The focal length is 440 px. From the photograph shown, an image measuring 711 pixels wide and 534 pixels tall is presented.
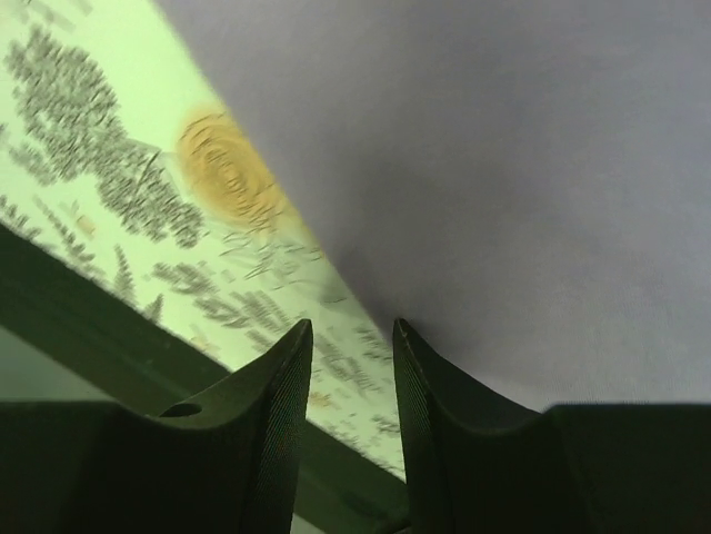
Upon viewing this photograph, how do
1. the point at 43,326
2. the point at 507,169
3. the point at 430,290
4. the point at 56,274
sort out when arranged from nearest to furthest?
the point at 507,169 < the point at 430,290 < the point at 56,274 < the point at 43,326

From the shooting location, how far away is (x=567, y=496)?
0.033m

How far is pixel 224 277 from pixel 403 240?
0.080 m

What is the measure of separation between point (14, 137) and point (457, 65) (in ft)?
0.572

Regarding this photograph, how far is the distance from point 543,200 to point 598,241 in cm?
1.7

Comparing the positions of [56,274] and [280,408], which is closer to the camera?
[280,408]

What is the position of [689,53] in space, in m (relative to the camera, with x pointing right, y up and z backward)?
(0.062, 0.041, -0.081)

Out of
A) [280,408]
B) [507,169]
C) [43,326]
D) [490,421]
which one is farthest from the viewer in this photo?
[43,326]

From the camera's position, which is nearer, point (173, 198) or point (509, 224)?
point (509, 224)

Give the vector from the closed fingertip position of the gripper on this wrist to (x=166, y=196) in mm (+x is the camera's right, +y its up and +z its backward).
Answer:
(-68, 47, -9)

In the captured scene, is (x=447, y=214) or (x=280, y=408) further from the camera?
(x=447, y=214)

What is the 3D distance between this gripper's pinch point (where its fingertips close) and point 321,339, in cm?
2.8

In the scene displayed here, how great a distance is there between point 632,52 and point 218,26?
96 mm

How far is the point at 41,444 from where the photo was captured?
3.2 centimetres

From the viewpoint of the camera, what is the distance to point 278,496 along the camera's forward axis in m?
0.085

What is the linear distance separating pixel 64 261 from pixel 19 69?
9.7cm

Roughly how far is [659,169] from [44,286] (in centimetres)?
27.9

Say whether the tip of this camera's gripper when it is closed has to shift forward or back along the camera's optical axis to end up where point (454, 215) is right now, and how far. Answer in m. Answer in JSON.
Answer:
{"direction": "back", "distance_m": 0.030}

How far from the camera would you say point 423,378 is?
0.299 feet

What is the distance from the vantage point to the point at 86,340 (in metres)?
0.261

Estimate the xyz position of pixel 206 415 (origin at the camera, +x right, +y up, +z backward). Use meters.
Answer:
(-0.024, -0.023, -0.068)

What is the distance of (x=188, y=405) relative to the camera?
0.077 m

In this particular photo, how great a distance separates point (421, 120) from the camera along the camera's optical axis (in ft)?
0.352

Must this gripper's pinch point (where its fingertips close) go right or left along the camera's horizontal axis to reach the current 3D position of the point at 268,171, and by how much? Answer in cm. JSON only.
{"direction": "left", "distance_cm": 2.6}

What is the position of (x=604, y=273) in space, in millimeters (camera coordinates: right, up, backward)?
(65, 0, -113)

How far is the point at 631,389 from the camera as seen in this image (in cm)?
13.2

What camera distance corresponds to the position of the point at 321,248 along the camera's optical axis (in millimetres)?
145
